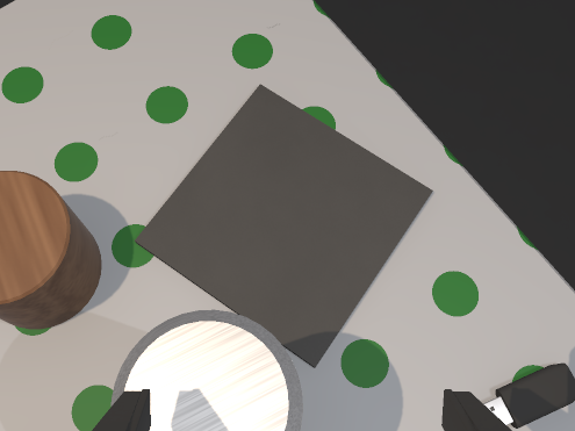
distance camera the can at (214, 403)
Answer:
18.6 cm
Tell me if the surface at (122, 340) is farther away than the cylinder at (14, 250).
Answer:
yes
Measure the can at (214, 403) to the cylinder at (14, 250), straight line.
Answer:
13.5 cm
